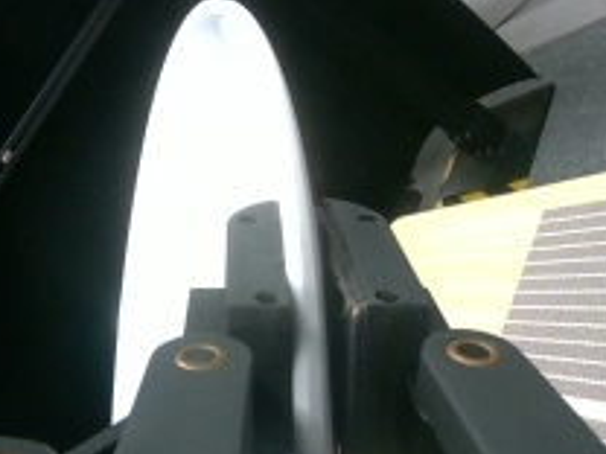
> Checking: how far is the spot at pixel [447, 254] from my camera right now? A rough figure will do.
~2 feet.
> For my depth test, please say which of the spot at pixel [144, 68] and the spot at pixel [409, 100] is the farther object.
The spot at pixel [409, 100].
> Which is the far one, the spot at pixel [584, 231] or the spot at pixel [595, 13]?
The spot at pixel [595, 13].
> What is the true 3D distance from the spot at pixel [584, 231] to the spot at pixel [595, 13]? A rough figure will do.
~5 feet.
